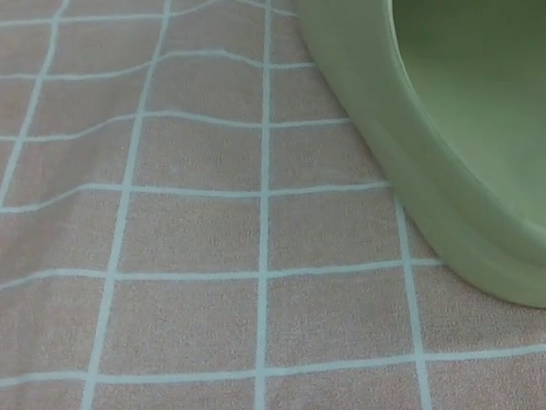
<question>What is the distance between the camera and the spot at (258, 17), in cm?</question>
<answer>About 39 centimetres from the camera.</answer>
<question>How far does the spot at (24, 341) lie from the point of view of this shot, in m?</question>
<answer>Maybe 0.27 metres.</answer>
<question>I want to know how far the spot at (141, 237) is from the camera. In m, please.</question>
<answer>0.30 metres or so.</answer>
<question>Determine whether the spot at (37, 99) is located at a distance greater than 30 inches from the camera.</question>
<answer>No.</answer>
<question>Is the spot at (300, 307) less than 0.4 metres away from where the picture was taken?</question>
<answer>Yes.</answer>
